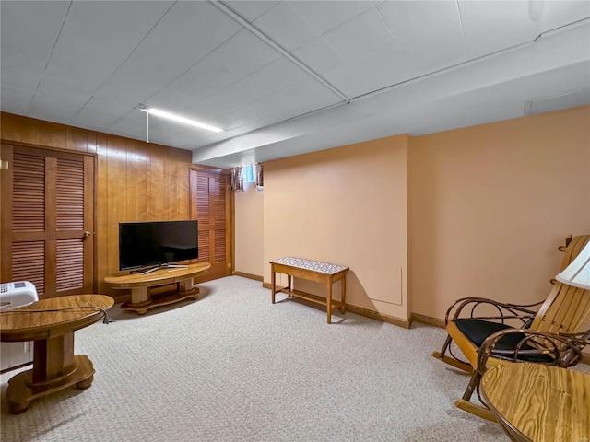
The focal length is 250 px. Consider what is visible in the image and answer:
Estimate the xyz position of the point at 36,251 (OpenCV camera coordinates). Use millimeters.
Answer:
(-3320, 397, 3172)

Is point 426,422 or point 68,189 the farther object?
point 68,189

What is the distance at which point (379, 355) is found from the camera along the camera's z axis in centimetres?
242

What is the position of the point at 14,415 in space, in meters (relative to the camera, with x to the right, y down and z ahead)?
(-1.91, 1.33, 1.68)

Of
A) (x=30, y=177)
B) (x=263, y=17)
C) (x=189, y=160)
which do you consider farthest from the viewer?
(x=189, y=160)

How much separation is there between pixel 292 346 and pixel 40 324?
2.05 meters

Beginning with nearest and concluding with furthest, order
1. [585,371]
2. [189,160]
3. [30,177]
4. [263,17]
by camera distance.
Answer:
[263,17] < [585,371] < [30,177] < [189,160]

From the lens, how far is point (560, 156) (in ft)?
7.64

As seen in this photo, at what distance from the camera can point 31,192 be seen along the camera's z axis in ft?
10.3

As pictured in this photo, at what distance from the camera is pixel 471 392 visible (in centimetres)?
176

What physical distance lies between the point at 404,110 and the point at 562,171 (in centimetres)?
159

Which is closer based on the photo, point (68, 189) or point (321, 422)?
point (321, 422)

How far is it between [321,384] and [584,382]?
61.0 inches

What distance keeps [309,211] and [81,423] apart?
3.22m

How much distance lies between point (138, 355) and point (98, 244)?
2.09 m

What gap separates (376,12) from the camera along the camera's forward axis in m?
1.51

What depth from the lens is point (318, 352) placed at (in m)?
2.50

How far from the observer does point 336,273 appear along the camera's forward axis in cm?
325

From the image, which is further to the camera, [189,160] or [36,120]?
[189,160]

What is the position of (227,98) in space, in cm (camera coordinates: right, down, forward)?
(-72, -129, 261)

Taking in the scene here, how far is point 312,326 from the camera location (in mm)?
3066

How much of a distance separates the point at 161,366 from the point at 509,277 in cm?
355

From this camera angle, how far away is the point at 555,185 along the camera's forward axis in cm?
235
